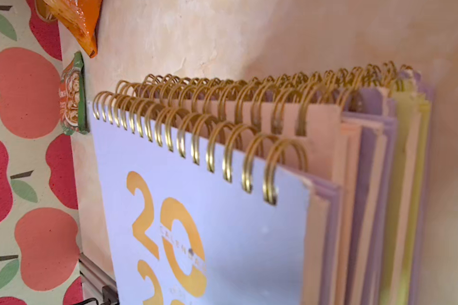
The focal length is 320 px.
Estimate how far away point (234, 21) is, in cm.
25.4
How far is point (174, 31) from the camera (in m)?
0.325
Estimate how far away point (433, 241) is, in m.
0.160
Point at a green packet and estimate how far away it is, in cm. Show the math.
Location: (72, 92)
Endpoints: (70, 63), (75, 130)
Apparent size = sqrt((75 - 70)^2 + (130 - 63)^2) = 67 px
Real size ≈ 12.5 cm
Distance from the camera = focal length * real size / apparent size = 320 * 12.5 / 67 = 59.7 cm
